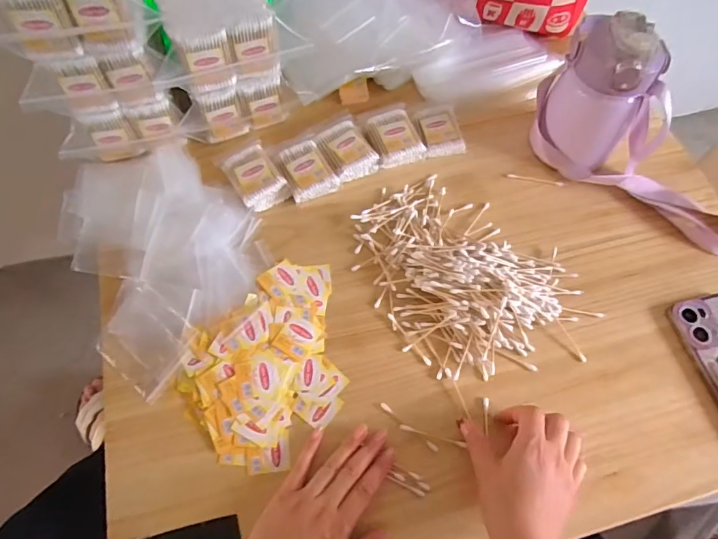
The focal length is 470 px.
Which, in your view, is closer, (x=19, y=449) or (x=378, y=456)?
(x=378, y=456)

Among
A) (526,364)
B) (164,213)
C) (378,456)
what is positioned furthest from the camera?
(164,213)

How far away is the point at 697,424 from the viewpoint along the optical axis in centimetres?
48.2

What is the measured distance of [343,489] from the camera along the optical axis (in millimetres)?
435

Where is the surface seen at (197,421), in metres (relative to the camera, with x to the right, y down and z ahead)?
(-0.165, 0.155, 0.481)

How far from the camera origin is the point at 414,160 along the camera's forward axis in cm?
62.0

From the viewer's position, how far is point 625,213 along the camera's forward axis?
0.596m

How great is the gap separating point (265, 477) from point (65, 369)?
31.58 inches

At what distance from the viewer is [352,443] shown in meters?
0.460

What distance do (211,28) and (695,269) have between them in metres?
0.627

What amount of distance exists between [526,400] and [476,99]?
40.9 cm

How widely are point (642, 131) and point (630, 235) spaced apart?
127 millimetres

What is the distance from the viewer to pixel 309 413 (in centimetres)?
48.6

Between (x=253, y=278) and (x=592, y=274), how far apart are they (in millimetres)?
402

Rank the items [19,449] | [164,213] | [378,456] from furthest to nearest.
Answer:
[19,449] → [164,213] → [378,456]

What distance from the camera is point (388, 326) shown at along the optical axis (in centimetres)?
52.4

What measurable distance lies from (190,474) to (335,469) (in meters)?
0.143

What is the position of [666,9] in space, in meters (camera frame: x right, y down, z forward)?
(0.995, -0.840, 1.525)

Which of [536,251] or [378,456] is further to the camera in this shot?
[536,251]

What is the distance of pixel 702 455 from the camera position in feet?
1.529

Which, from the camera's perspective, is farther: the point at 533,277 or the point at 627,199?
the point at 627,199

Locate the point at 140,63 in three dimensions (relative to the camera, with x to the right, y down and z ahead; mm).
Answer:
(-245, -231, 529)

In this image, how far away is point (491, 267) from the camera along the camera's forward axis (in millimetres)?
517
